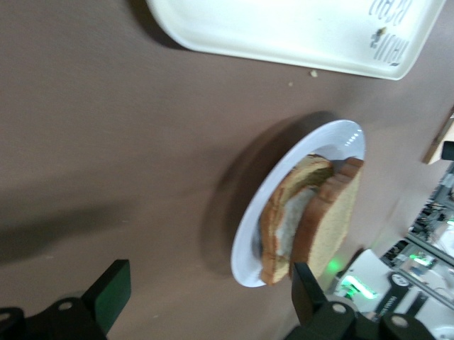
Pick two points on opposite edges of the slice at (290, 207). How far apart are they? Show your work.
Physical span ≈ 14.7 cm
Edge pixels: (261, 273), (315, 155)
Apparent span = √((315 - 261)² + (273 - 155)²) = 130 px
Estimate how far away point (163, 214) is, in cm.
22.1
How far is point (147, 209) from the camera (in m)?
0.208
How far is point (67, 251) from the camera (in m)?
0.181
